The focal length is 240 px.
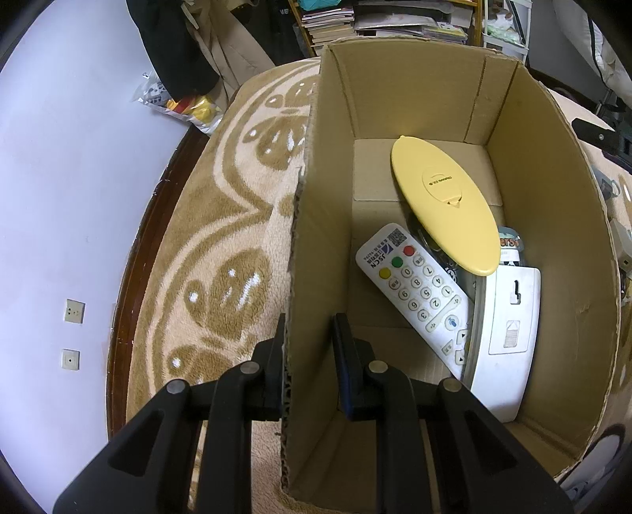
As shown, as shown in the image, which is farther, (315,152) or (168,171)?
(168,171)

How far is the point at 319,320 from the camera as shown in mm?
104

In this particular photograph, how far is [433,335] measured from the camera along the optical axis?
0.137 metres

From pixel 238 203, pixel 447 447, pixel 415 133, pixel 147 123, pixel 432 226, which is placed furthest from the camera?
pixel 147 123

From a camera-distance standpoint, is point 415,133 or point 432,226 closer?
point 432,226

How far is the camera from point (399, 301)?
0.148 meters

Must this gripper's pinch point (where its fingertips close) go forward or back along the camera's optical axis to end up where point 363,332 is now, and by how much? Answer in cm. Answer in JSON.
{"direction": "forward", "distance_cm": 3.5}

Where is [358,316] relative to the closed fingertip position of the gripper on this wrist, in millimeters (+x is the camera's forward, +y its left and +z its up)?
(38, -33, -7)

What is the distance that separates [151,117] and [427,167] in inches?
42.37

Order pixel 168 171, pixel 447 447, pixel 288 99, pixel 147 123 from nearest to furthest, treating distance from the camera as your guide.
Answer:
1. pixel 447 447
2. pixel 288 99
3. pixel 147 123
4. pixel 168 171

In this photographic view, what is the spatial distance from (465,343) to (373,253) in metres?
0.088

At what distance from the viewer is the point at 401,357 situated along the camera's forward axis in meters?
0.152

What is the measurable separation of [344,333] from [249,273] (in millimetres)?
142

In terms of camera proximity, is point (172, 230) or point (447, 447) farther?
point (172, 230)

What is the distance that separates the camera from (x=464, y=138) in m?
0.176

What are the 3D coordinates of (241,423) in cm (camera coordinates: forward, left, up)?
(5.2, 1.9, -4.4)

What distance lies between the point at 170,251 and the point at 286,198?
167 millimetres

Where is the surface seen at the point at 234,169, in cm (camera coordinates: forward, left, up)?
(27.6, 9.6, 10.8)

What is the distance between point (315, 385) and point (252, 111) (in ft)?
1.188

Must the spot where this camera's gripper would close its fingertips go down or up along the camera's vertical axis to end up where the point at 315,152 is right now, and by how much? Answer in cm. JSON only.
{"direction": "up", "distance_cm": 7.9}

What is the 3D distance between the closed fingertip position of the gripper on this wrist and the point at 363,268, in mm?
53

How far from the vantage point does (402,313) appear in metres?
0.146

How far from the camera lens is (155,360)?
8.98 inches

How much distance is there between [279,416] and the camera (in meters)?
0.066

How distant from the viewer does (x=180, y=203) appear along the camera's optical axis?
0.296 m

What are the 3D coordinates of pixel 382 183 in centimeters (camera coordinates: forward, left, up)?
(19.2, -5.8, 6.2)
